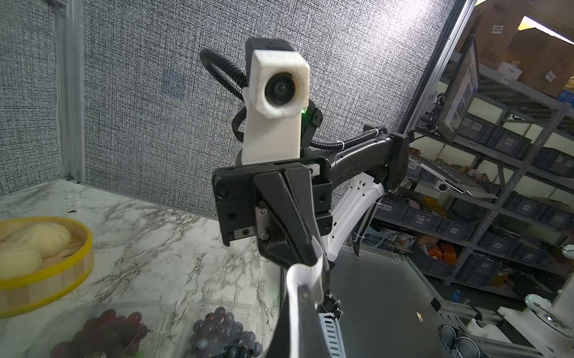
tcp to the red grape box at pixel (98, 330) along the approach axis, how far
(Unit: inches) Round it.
4 in.

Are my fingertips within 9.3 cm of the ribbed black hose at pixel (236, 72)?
No.

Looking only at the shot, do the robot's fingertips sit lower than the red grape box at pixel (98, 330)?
No.

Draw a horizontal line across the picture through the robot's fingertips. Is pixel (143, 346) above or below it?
Below.

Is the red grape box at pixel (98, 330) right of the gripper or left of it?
Left.

